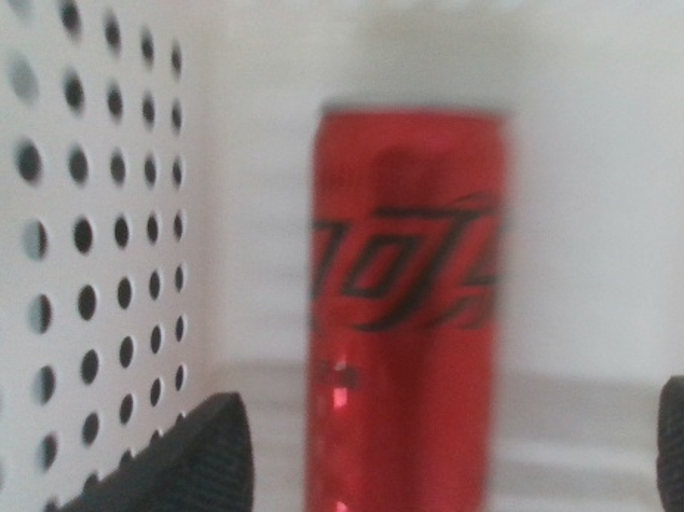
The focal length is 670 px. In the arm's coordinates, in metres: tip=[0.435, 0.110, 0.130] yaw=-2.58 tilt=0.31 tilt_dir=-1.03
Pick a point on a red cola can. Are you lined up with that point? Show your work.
Red cola can: pixel (402, 319)
Spot straight below the gripper: (451, 339)
Gap right in the picture ≈ -0.013 m
Gap up in the picture ≈ 0.013 m
Picture right, in the arm's axes = (cos(yaw), sin(yaw)) = (cos(-2.58), sin(-2.58)) = (-0.846, -0.533)
Picture up, in the arm's axes = (-sin(yaw), cos(yaw)) = (0.533, -0.846)
Move = gap right × picture right + gap up × picture up = -0.013 × (-0.846, -0.533) + 0.013 × (0.533, -0.846) = (0.018, -0.004) m
Target = tip + move = (0.435, 0.110) + (0.018, -0.004) = (0.453, 0.106) m
Length of the move = √(0.018² + (-0.004)²) = 0.018 m
Lined up (within 0.02 m)? 0.018 < 0.02, so yes
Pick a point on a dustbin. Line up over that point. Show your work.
Dustbin: pixel (55, 222)
Spot straight below the gripper: (451, 339)
Gap right in the picture ≈ -0.087 m
Gap up in the picture ≈ 0.042 m
Picture right, in the arm's axes = (cos(yaw), sin(yaw)) = (cos(-2.58), sin(-2.58)) = (-0.846, -0.533)
Picture up, in the arm's axes = (-sin(yaw), cos(yaw)) = (0.533, -0.846)
Move = gap right × picture right + gap up × picture up = -0.087 × (-0.846, -0.533) + 0.042 × (0.533, -0.846) = (0.096, 0.011) m
Target = tip + move = (0.435, 0.110) + (0.096, 0.011) = (0.531, 0.121) m
Length of the move = √(0.096² + 0.011²) = 0.097 m
Lined up before the move (within 0.02 m)? 0.097 ≥ 0.02, so no
